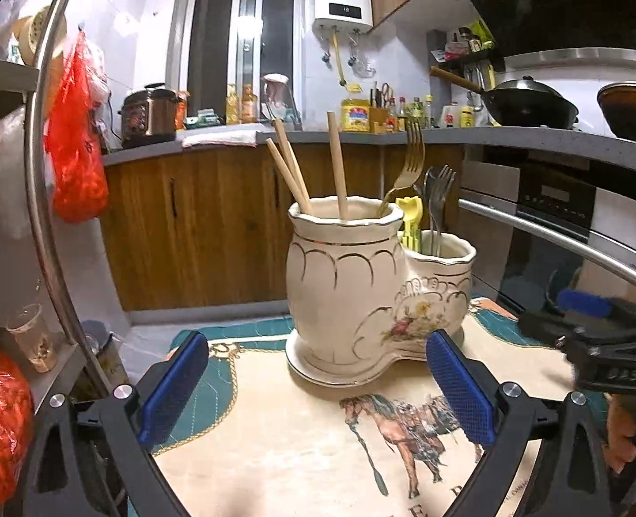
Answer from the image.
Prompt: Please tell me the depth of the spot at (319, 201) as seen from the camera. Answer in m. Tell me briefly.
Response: In camera coordinates, the spot at (319, 201) has a depth of 0.23 m.

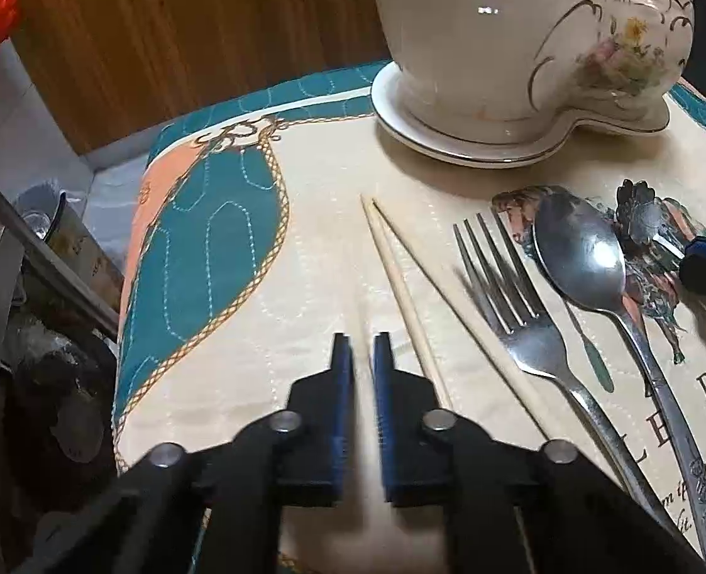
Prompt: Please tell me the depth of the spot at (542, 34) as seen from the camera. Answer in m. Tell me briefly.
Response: In camera coordinates, the spot at (542, 34) has a depth of 0.10 m.

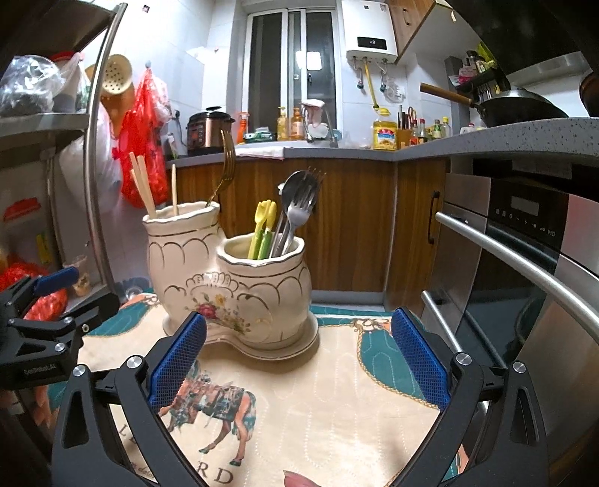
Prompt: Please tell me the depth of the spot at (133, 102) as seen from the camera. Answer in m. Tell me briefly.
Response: In camera coordinates, the spot at (133, 102) has a depth of 0.71 m.

